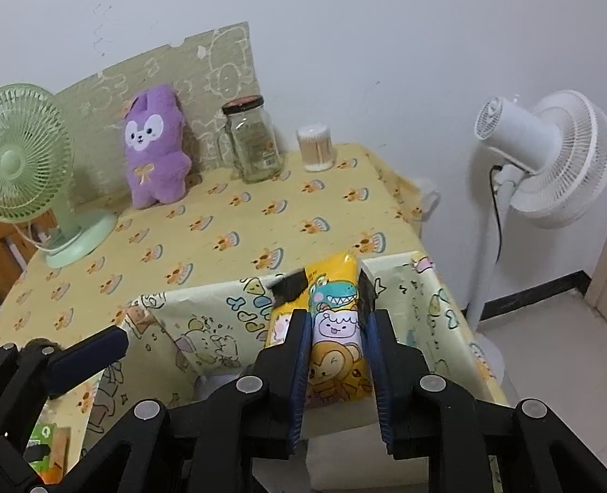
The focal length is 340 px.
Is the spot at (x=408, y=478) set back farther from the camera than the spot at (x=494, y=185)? No.
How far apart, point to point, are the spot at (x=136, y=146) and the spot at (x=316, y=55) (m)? Roughly 0.370 meters in a straight line.
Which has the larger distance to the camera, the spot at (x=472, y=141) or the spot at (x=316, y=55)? The spot at (x=472, y=141), it's more distant.
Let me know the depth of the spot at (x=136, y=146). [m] The spot at (x=136, y=146) sits about 0.534 meters away.
